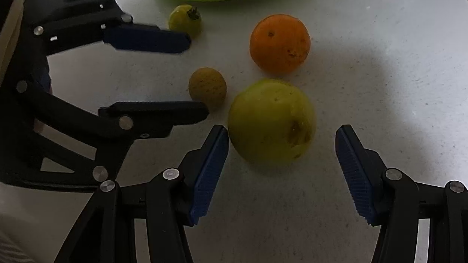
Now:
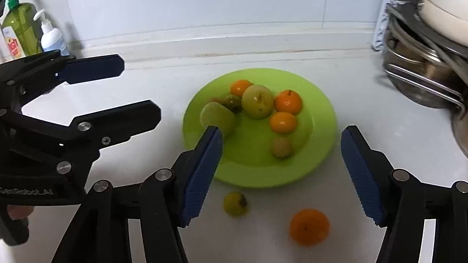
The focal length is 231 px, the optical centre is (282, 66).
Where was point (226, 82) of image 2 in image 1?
out of view
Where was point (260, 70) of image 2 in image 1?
out of view
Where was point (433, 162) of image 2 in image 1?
[448, 16]
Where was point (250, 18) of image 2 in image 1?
out of view
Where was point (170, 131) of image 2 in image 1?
out of view
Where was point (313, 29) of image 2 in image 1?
out of view
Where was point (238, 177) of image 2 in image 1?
out of view
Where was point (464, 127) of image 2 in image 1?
out of view
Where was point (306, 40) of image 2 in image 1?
out of view
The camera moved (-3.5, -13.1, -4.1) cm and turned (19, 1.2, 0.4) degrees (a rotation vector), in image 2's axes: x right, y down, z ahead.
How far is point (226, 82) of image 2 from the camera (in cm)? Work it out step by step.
Same point in image 1: out of view, so can't triangulate
Depth by eye ≈ 38.1 cm
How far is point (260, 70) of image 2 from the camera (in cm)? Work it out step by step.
Same point in image 1: out of view, so can't triangulate
Depth by eye ≈ 40.5 cm
